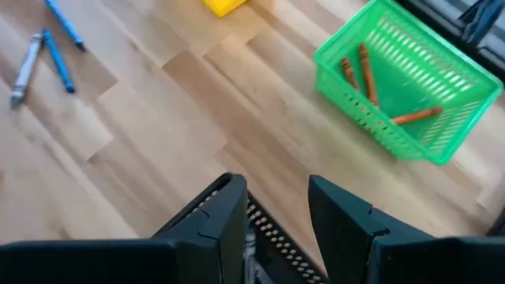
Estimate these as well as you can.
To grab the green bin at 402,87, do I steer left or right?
Right

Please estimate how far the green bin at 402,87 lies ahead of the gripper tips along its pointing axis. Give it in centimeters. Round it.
21 centimeters

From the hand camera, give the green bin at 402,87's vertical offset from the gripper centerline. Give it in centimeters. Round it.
1 centimeter up

